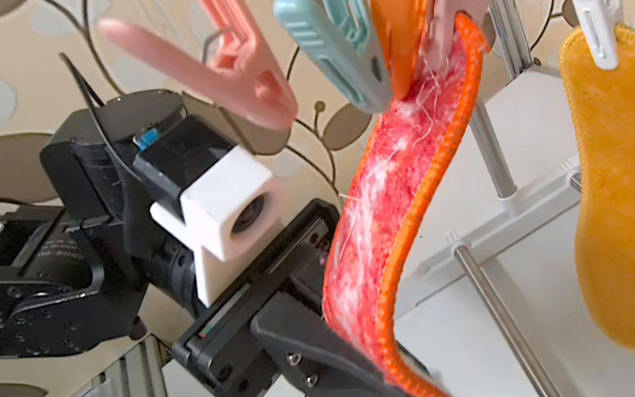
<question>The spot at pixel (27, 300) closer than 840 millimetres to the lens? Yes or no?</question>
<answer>yes</answer>
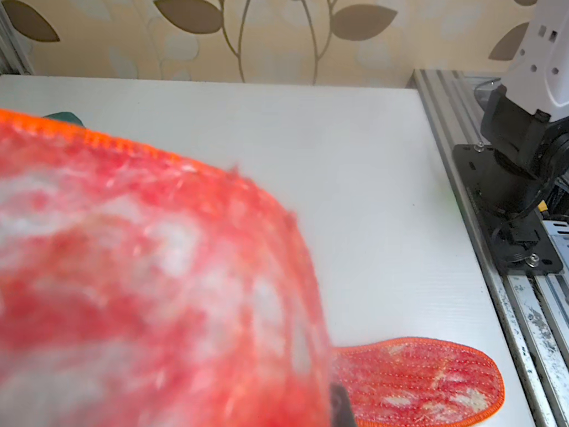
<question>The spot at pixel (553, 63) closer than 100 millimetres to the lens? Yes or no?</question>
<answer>no</answer>
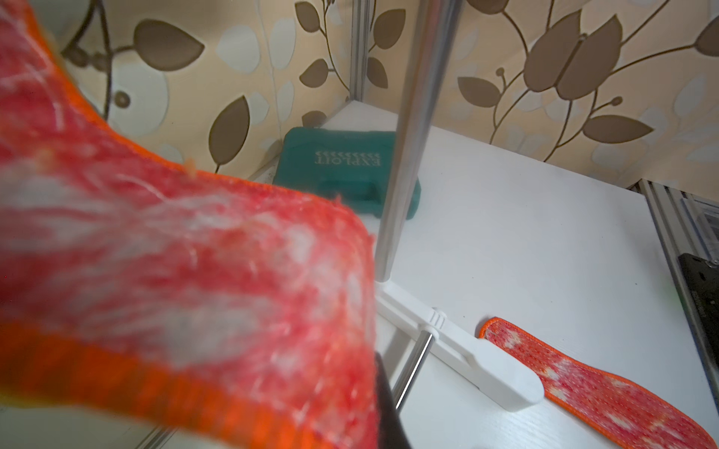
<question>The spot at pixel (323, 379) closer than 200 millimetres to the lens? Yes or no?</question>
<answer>yes</answer>
